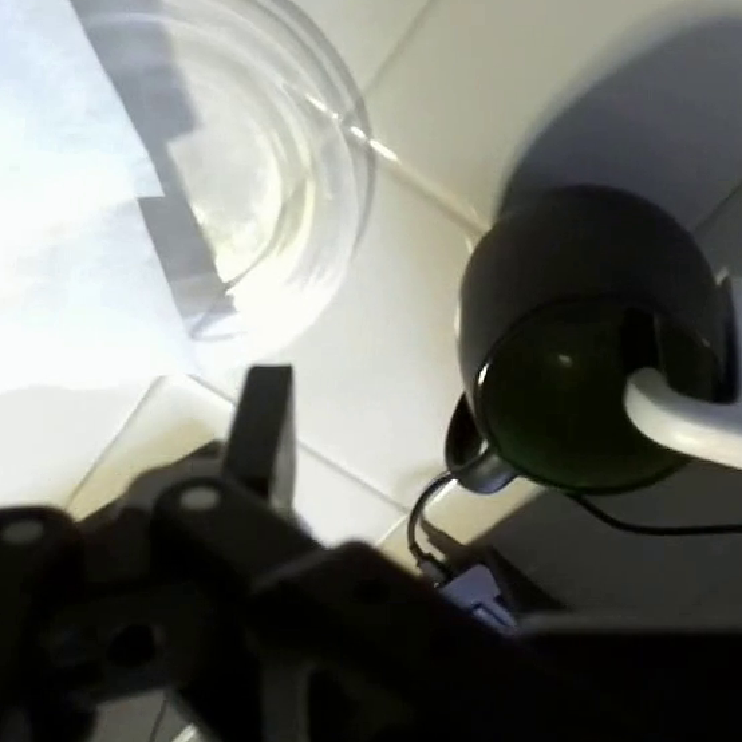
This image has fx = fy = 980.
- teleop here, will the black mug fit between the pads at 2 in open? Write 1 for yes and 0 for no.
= 0
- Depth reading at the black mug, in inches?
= 13.3
